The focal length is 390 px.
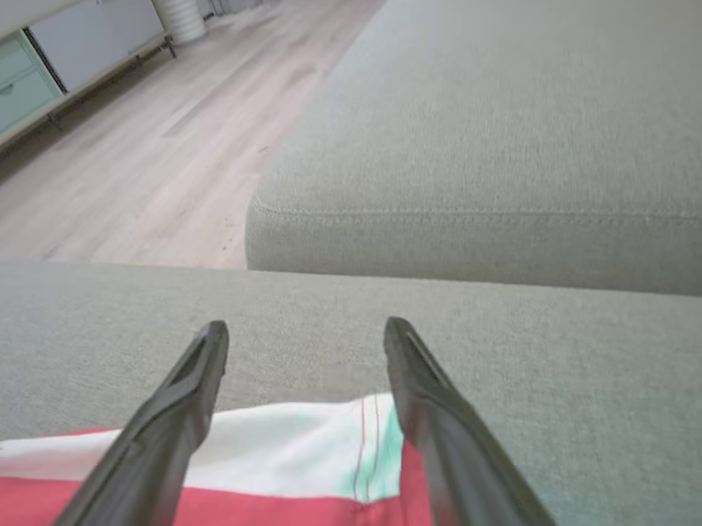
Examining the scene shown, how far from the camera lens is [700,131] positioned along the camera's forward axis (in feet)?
1.029

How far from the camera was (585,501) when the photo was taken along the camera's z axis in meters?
0.131

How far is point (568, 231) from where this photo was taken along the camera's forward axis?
0.309 meters

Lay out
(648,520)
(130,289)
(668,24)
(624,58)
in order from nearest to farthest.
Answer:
1. (648,520)
2. (130,289)
3. (624,58)
4. (668,24)

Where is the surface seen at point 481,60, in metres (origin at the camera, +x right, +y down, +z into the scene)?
(0.137, -0.215, 0.454)

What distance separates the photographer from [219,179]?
1216mm

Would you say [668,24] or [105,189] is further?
[105,189]

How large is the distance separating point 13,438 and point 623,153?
439 millimetres

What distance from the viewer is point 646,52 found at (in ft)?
1.327

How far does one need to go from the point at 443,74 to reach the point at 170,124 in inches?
61.35

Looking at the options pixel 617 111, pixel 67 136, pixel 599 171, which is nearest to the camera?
pixel 599 171

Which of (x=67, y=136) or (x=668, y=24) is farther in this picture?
(x=67, y=136)

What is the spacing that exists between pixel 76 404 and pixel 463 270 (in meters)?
0.293

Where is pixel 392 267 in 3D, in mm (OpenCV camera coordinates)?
(36, 5, 357)

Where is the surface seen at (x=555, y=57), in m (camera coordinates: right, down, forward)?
(0.200, -0.202, 0.426)

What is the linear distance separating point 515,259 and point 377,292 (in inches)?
5.58

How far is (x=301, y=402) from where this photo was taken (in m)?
0.172

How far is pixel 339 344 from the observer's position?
0.660ft

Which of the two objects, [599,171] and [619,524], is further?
[599,171]

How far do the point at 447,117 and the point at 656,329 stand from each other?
0.263 metres

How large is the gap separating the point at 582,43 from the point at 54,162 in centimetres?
203.4

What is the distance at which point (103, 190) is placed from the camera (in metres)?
1.335

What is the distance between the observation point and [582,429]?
0.151 m
